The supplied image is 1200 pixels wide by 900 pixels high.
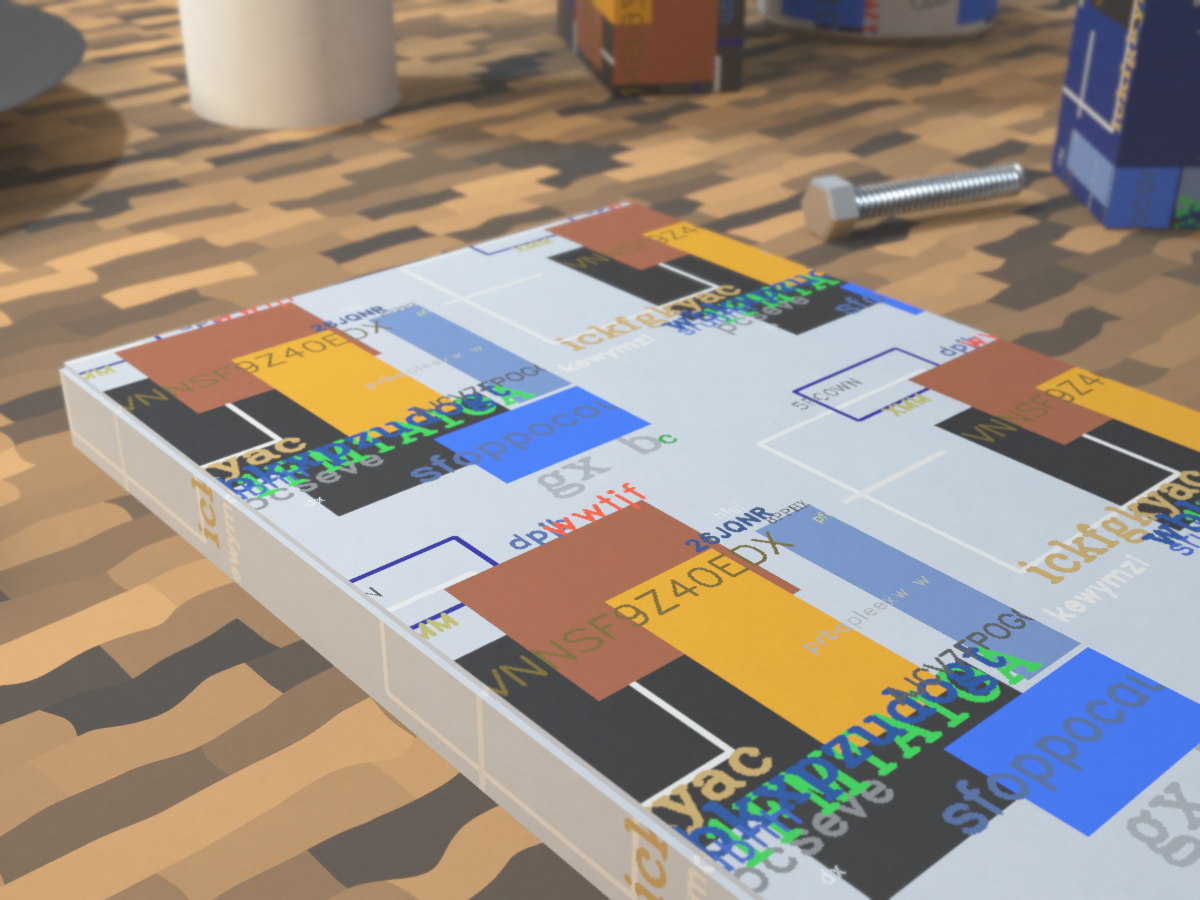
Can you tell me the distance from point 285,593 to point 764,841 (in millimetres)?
80

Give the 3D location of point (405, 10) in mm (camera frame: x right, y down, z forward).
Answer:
(-72, -163, 540)

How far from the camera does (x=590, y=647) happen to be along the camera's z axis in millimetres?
168

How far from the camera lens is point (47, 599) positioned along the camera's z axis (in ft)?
0.660

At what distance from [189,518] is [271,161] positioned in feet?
0.617

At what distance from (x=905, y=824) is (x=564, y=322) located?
12.8 centimetres

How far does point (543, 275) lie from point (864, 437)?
8.0 centimetres

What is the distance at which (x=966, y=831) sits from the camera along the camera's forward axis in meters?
0.142

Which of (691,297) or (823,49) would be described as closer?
(691,297)

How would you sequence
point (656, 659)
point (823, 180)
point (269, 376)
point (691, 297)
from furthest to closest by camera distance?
point (823, 180)
point (691, 297)
point (269, 376)
point (656, 659)

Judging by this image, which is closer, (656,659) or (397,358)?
(656,659)

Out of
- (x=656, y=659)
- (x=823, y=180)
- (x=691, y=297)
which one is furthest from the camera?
(x=823, y=180)

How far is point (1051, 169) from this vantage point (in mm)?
373

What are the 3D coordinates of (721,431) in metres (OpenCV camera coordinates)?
(0.018, -0.003, 0.215)

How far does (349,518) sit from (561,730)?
0.170 feet

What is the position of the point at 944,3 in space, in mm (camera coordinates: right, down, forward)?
(116, -150, 487)

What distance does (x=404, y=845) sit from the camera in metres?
0.160

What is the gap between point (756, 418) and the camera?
0.718 ft

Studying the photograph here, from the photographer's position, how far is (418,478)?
0.662 ft

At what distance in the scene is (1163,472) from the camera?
205mm

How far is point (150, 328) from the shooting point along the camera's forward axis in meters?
0.282

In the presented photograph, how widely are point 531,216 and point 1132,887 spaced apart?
0.236 meters
